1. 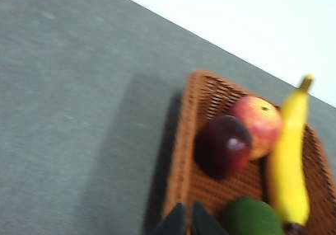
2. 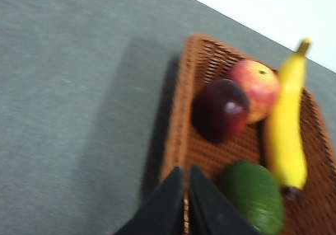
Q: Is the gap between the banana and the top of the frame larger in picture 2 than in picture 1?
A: no
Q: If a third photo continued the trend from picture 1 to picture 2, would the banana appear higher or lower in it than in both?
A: higher
